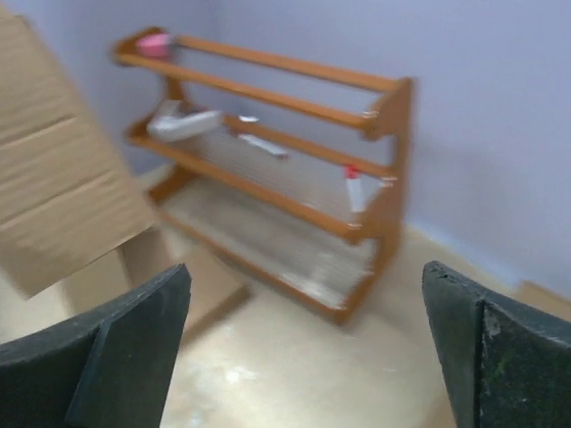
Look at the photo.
How far off is the point at (555, 209) from the point at (514, 242), in centimetres?

9

What depth does the camera see the point at (13, 422) at, in centimetres?

6

Find the real distance, not the image one, between the point at (357, 2) and the point at (353, 169). Measure in centimetres.

24

I want to know how far the point at (13, 422) is from the point at (545, 27). Measure in centimetres.

50

Is the point at (357, 2) out past 31 cm from the camera? Reply YES or NO.

YES

